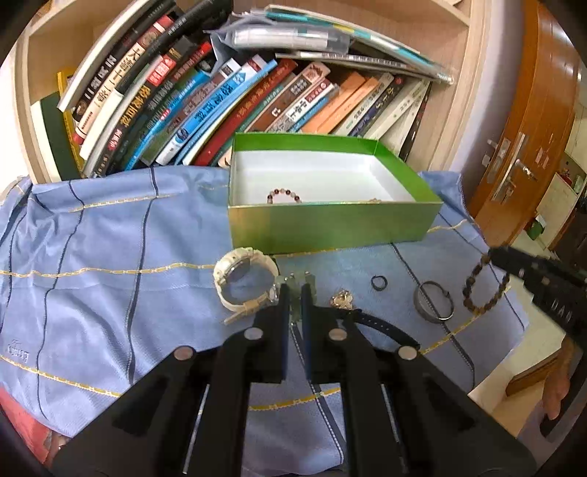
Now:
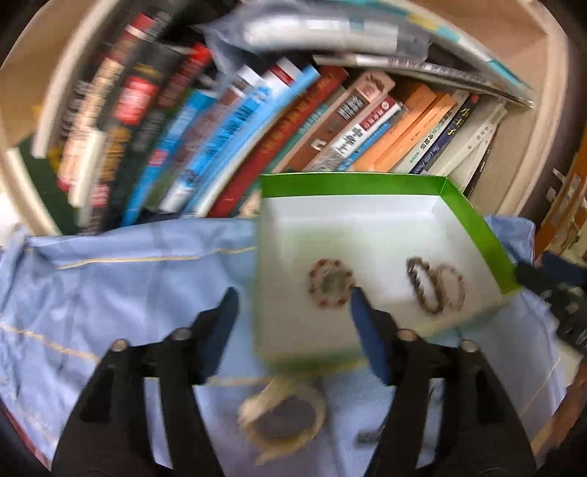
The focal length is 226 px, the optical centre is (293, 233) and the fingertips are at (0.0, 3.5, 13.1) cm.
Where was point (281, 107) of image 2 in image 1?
[251, 86]
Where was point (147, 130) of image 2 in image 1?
[159, 95]
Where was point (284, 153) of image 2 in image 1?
[252, 118]
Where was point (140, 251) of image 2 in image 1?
[136, 191]
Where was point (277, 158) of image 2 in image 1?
[246, 121]
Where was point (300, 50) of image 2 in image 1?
[266, 48]
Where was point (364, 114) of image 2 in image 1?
[307, 91]
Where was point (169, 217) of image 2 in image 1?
[161, 166]
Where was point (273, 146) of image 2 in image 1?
[244, 112]
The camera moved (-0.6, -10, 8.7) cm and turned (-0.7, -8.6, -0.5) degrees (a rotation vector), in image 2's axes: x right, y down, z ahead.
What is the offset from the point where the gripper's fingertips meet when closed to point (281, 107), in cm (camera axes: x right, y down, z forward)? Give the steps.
In image 1: (251, 86)
Lens distortion: too large to triangulate
Estimated depth ≈ 19.5 cm
Right of the camera ≈ -1.1 cm
Down from the camera ≈ -12.2 cm
Offset = (right, down, depth) - fingertips = (-1.1, -12.2, 19.5) - (0.0, 3.5, 13.1) = (-1.1, -15.7, 6.4) cm
Between the fingers? no
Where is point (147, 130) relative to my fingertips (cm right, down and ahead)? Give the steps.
In image 1: (159, 95)
Lens distortion: too large to triangulate
Estimated depth ≈ 17.0 cm
Right of the camera ≈ -14.3 cm
Down from the camera ≈ -10.1 cm
Offset = (right, down, depth) - fingertips = (-14.3, -10.1, 17.0) - (0.0, 3.5, 13.1) = (-14.3, -13.6, 3.9) cm
Between the fingers? no
